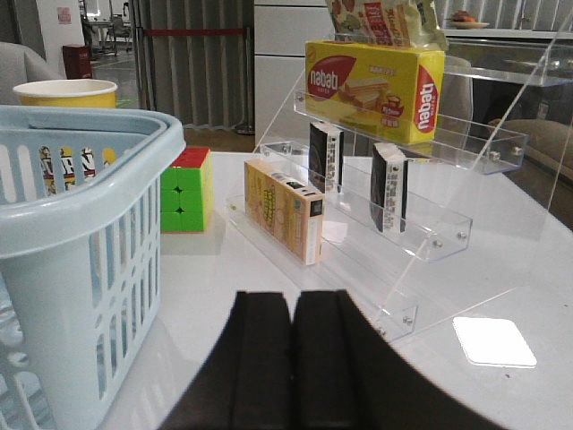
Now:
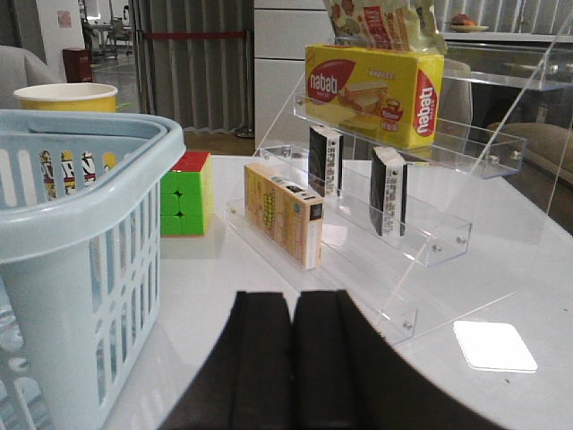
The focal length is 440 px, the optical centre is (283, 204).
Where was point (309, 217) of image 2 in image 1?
[309, 213]
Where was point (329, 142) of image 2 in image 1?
[330, 139]
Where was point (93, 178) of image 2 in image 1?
[93, 174]
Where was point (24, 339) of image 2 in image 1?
[24, 334]
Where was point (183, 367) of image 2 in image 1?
[184, 363]
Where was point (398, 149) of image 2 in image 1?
[399, 145]
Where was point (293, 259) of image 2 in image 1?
[293, 255]
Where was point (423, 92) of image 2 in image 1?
[424, 88]
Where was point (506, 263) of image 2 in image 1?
[506, 260]
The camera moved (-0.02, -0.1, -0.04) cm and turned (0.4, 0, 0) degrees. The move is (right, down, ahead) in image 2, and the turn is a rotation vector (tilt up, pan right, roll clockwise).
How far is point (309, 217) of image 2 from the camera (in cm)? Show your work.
Match in image 1: (309, 213)
Lens distortion: small
Corrected for the turn = (309, 213) rotated by (-0.4, 0, 0) degrees = (309, 216)
Shift in y = 216 - 217 = -1 px, too small to triangulate
Depth by eye ~ 47.9 cm
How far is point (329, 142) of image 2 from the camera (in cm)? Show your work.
Match in image 1: (330, 139)
Lens distortion: small
Corrected for the turn = (330, 139) rotated by (-0.4, 0, 0) degrees = (330, 142)
Shift in x = 330 - 329 = 1 px, too small to triangulate
Depth by eye ~ 49.3 cm
